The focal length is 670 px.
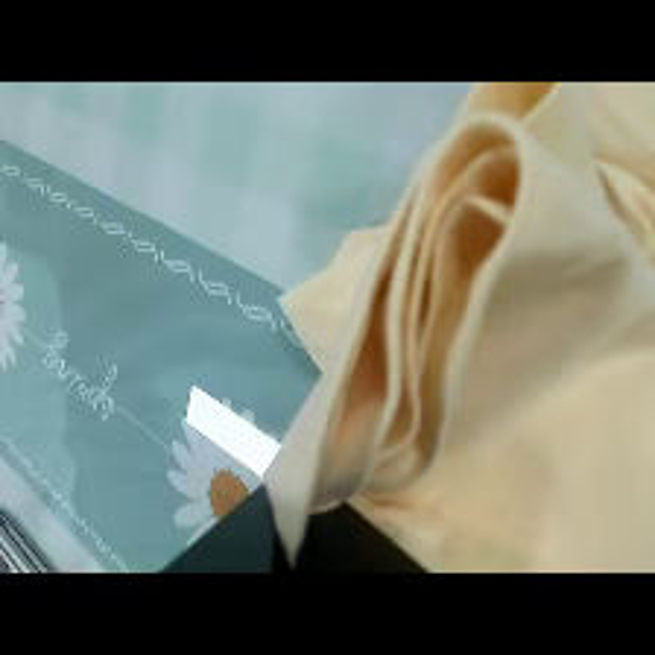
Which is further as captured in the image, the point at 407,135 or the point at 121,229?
the point at 121,229

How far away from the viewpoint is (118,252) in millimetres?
457

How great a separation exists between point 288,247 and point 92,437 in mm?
257

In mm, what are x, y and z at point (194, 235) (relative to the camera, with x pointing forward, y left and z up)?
(400, 54, 77)

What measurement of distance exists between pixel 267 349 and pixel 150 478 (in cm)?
16.1

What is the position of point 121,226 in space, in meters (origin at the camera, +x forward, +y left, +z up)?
(0.450, 0.110, 0.092)

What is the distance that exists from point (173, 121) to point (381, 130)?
0.493 ft

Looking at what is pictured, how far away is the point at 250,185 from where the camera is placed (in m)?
0.362

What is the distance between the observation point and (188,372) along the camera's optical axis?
42.5 cm

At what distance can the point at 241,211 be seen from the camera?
1.212 feet

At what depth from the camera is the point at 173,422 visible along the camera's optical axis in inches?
17.53

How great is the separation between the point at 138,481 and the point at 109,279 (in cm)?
14.6

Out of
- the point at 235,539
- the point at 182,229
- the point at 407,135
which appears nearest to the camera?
the point at 235,539

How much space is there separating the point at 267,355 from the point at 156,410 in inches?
4.73

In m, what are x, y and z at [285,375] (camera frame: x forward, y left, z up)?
(0.366, 0.000, -0.006)

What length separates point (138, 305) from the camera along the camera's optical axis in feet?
1.477

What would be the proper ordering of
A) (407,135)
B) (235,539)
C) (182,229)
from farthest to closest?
(182,229), (407,135), (235,539)

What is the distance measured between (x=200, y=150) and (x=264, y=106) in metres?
0.056

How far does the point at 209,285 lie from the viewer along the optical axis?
1.306ft

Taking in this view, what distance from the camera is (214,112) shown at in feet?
1.217

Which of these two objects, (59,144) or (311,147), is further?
(59,144)

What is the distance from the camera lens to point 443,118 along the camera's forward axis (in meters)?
0.279

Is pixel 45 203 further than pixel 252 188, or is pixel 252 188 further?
pixel 45 203
